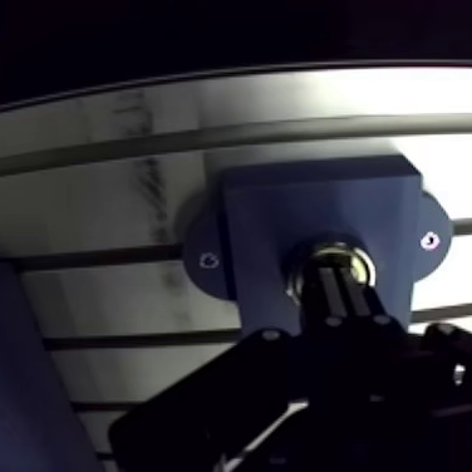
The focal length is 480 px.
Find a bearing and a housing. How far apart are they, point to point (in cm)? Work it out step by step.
Bearing: pixel (329, 249), depth ≈ 17.8 cm
Housing: pixel (273, 207), depth ≈ 17.7 cm
Offset across the image ≈ 2.6 cm
Depth offset = 17.8 - 17.7 = 0.1 cm
Distance = √(offset across the image² + depth offset²) = √(2.6² + 0.1²) = 2.6 cm
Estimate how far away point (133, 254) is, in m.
0.219
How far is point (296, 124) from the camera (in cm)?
19.1
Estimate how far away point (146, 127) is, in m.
0.185
